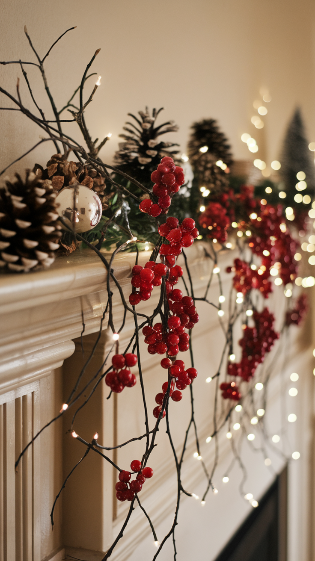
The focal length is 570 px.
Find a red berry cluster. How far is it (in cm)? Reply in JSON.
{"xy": [255, 345], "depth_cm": 84.3}
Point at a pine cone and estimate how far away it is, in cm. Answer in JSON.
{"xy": [72, 175], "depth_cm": 51.0}
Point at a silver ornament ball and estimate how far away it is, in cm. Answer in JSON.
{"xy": [79, 208], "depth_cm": 48.2}
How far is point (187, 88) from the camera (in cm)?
92.7
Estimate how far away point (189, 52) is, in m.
0.94
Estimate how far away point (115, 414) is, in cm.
60.6
